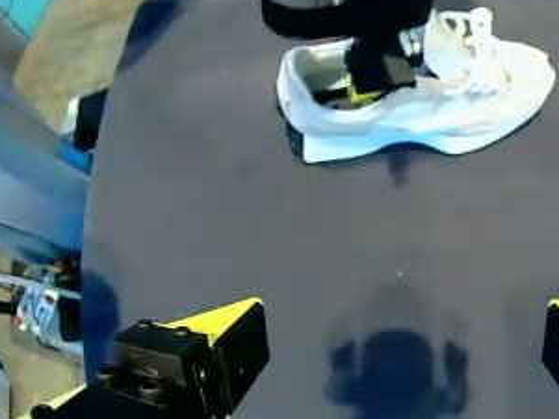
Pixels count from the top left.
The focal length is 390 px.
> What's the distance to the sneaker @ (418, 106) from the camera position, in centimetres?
31.5 centimetres.
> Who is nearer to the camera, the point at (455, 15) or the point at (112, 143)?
The point at (455, 15).
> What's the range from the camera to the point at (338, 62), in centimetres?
36.0 centimetres.
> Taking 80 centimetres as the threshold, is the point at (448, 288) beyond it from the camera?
No.
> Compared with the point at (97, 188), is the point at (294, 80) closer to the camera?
Yes.
